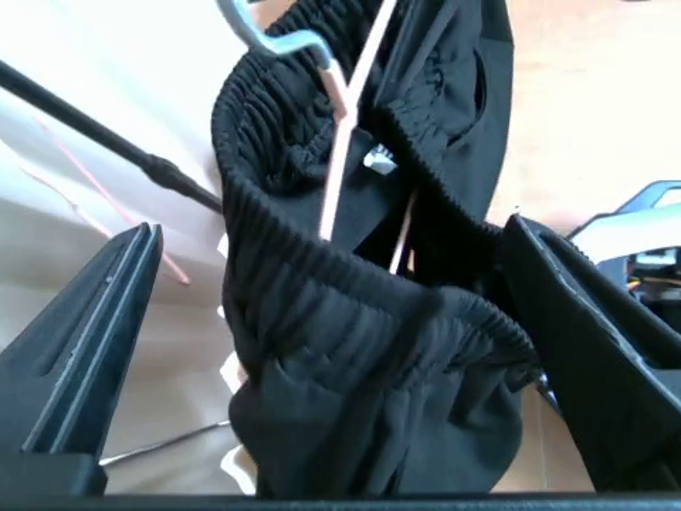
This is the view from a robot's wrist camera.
The camera is separated from the surface at (610, 186) by 1.166 m.
Seen from the camera, the surface at (612, 81) lies at a depth of 1.199 m.
Measured from the camera, the surface at (548, 90) is 1.234 m away.
